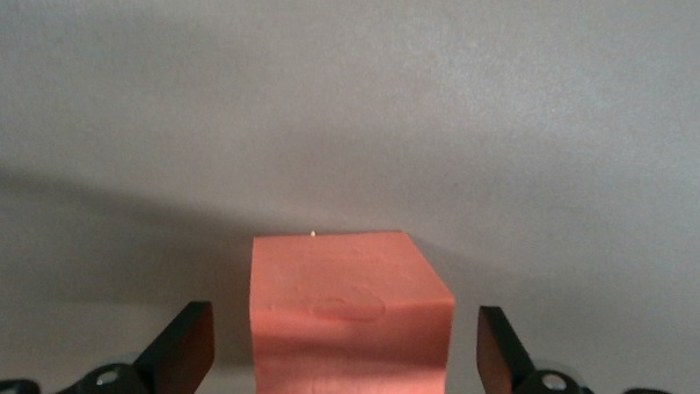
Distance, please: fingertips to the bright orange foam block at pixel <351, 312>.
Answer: 4.3cm
